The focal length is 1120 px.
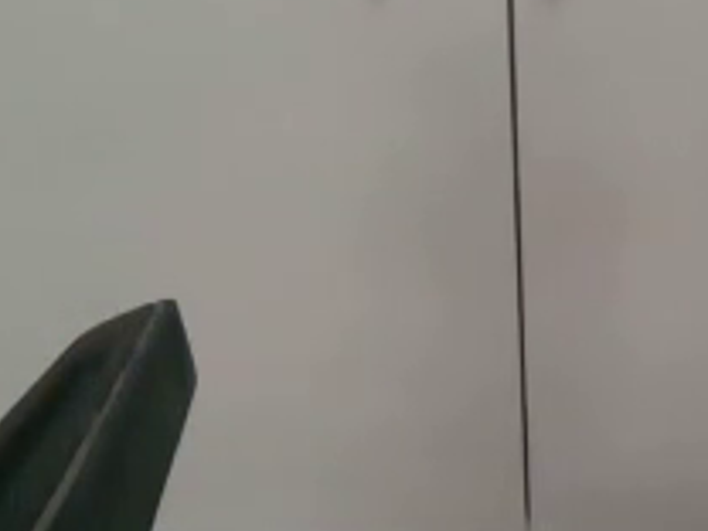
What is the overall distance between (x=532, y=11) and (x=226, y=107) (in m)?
0.16

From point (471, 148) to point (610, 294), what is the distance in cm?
11.9

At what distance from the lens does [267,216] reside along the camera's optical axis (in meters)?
0.60

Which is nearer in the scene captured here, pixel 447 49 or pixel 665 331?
pixel 447 49

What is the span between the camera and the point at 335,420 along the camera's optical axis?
69.1cm

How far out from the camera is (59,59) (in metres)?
0.56

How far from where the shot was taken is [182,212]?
2.001 ft

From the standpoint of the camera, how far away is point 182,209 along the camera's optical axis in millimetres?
608

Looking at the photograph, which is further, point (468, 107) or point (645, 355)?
point (645, 355)

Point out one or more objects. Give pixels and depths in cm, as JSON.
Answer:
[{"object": "double cabinet doors", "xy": [525, 131], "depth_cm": 55.3}]

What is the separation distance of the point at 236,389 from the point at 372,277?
0.12 meters

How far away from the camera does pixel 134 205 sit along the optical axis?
2.003ft

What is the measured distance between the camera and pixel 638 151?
0.55 meters

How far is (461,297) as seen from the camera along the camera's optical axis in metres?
0.62

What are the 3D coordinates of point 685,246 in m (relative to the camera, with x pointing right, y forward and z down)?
(0.177, 0.582, -0.011)

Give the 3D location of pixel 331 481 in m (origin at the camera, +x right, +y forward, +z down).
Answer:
(-0.014, 0.724, 0.141)

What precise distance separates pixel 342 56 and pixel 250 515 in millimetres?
345
